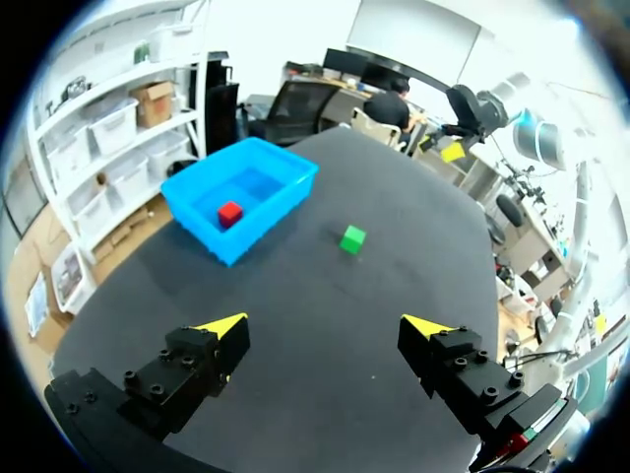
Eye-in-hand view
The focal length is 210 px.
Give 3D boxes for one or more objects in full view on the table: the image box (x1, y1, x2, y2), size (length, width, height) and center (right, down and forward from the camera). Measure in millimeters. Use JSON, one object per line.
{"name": "green cube", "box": [340, 225, 366, 254], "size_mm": [32, 29, 29], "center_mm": [62, 8, 340]}

